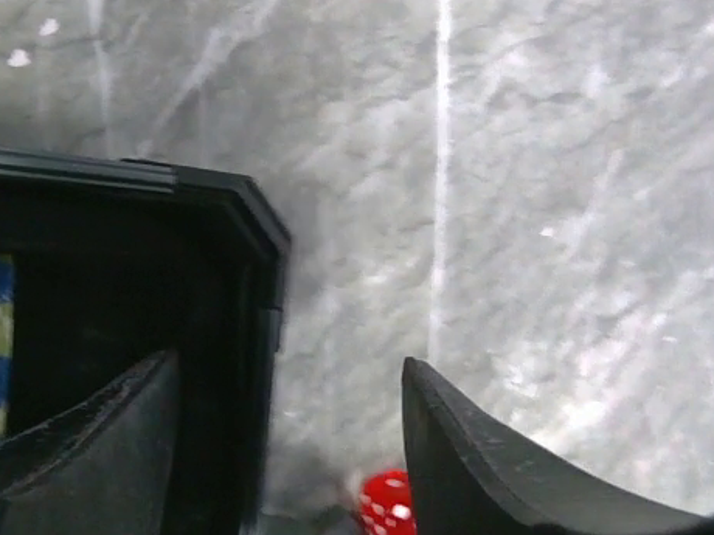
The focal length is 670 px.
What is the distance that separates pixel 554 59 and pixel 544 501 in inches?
7.97

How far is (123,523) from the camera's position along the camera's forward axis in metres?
0.102

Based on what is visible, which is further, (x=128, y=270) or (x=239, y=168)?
(x=239, y=168)

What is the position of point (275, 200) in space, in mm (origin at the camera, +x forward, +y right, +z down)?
(194, -24, -19)

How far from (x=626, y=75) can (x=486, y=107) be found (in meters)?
0.069

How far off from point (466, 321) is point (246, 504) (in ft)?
0.378

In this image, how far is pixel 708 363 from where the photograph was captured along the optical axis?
0.308 metres

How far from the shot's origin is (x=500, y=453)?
91mm

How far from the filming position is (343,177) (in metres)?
0.205

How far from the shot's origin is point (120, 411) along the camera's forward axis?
0.103 m

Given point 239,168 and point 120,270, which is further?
point 239,168

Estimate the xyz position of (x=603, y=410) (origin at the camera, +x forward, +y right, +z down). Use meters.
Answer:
(0.276, 0.100, 0.058)

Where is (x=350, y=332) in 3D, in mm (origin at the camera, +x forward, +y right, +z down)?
(212, -2, 21)

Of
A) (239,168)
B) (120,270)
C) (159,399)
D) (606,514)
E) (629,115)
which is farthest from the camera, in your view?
(629,115)

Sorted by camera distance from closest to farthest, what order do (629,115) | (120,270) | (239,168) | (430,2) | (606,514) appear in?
(606,514) < (120,270) < (239,168) < (430,2) < (629,115)

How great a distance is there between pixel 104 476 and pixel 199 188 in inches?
2.36

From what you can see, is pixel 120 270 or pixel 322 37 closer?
pixel 120 270

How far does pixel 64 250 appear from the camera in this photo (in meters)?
0.133

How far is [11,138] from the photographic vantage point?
0.158m

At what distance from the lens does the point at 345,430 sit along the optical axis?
0.215m

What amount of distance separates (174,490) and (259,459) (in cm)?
2.2

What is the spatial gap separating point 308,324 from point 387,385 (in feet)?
0.121

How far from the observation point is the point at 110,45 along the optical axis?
168 millimetres
